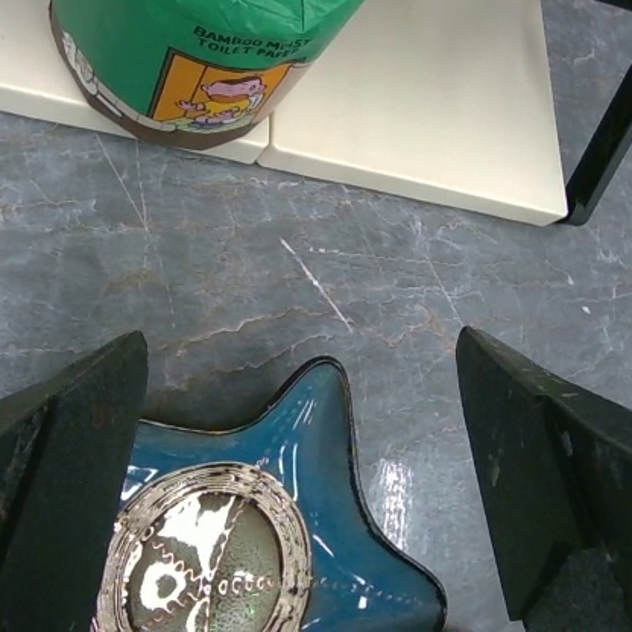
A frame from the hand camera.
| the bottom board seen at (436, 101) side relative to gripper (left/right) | Right. |
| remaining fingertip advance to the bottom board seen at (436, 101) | 9.9 inches. |
